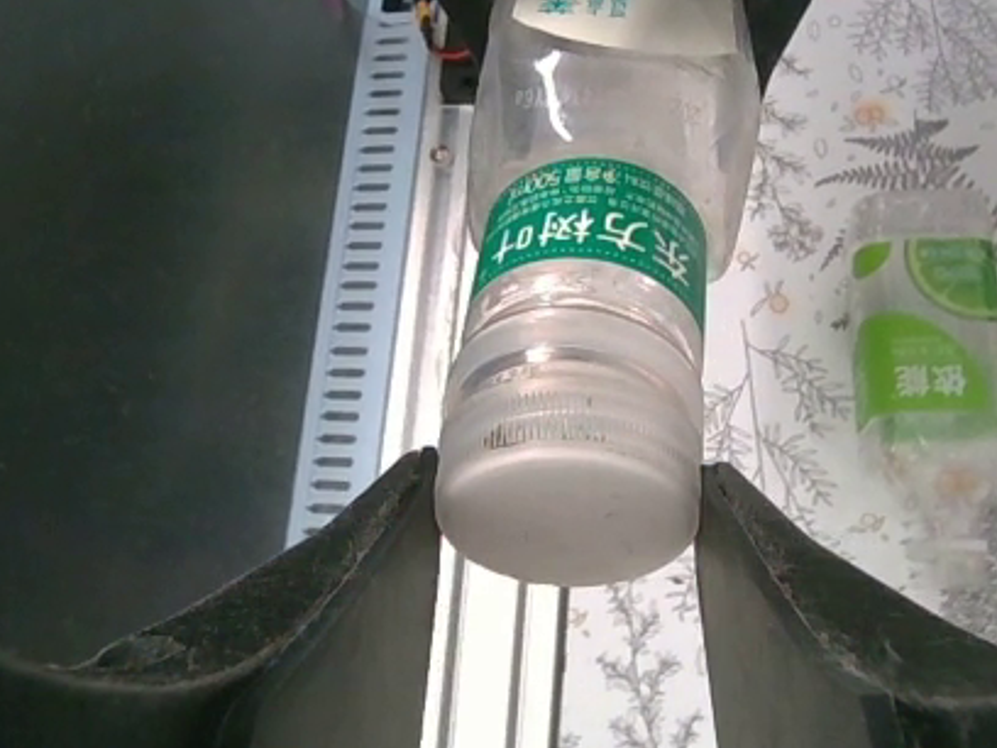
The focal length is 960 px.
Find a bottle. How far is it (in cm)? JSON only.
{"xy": [617, 116], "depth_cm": 17.5}
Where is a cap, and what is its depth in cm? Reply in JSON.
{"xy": [568, 482], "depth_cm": 13.1}
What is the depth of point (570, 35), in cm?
17.9
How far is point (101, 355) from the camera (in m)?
0.49
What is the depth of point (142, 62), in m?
0.54
